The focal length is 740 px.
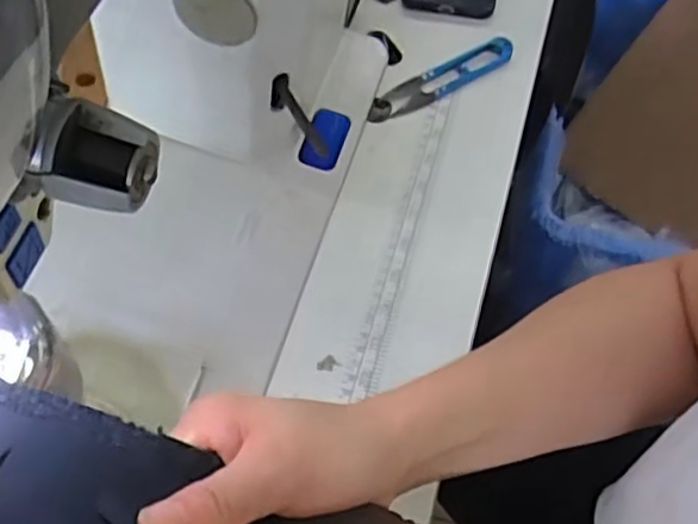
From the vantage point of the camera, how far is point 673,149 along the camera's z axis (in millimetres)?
1064

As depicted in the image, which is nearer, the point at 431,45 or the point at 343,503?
the point at 343,503

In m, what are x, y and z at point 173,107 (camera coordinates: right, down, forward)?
(-0.119, -0.104, 0.508)

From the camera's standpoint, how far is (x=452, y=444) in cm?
32.7

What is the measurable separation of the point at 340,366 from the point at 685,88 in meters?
0.786

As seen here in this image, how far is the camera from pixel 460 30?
25.46 inches

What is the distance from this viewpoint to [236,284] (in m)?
0.486

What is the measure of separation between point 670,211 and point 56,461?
103.9cm

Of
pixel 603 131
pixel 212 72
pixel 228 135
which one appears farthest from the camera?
pixel 603 131

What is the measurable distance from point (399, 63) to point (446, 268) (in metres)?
0.200

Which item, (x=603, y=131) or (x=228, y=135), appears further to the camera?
(x=603, y=131)

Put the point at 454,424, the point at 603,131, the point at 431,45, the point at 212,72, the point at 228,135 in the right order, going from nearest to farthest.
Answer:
the point at 454,424 → the point at 212,72 → the point at 228,135 → the point at 431,45 → the point at 603,131

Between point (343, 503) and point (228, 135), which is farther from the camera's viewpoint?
point (228, 135)

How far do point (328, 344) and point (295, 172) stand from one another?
0.450ft

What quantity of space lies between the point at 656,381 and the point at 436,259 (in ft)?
0.572

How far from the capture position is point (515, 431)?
35.6 centimetres

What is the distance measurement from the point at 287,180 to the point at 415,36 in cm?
19.7

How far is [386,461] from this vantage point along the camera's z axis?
0.297 meters

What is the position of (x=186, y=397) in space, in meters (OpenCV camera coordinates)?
(-0.099, 0.082, 0.450)

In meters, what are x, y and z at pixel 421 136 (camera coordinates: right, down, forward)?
(0.056, -0.097, 0.574)

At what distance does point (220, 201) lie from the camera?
1.678ft

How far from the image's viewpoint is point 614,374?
15.13 inches

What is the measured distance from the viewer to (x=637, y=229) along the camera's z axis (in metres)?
1.088
